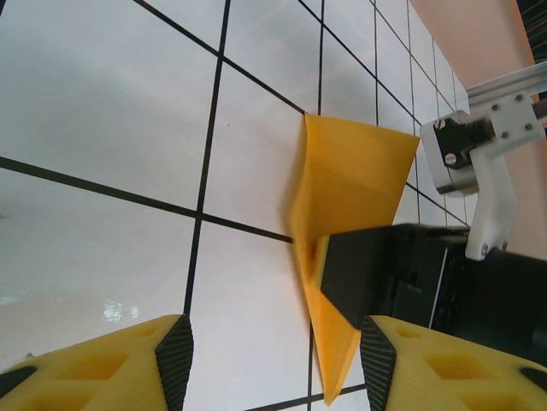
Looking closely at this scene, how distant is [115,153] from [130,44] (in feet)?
0.186

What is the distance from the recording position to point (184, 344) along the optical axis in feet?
0.293

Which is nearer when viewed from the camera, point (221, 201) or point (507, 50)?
point (221, 201)

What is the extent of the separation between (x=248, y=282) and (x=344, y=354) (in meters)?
0.087

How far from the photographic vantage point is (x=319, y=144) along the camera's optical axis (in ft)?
0.811

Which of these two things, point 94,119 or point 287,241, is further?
point 287,241

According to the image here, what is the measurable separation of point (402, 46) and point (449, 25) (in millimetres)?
193

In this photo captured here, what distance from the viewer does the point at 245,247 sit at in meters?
0.198

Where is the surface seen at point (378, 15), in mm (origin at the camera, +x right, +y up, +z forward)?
(126, 227, 398)

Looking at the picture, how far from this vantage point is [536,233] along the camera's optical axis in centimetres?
60.6

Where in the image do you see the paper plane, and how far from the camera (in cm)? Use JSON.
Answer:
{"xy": [350, 172], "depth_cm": 22.8}

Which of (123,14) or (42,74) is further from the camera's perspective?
(123,14)

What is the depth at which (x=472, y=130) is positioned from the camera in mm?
165

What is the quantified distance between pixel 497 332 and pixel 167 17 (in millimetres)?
218

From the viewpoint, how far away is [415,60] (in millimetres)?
477

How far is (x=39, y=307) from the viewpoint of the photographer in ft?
0.401

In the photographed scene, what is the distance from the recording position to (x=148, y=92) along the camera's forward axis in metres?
0.166

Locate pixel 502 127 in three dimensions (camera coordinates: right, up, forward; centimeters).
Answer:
(10.8, 3.8, 15.6)
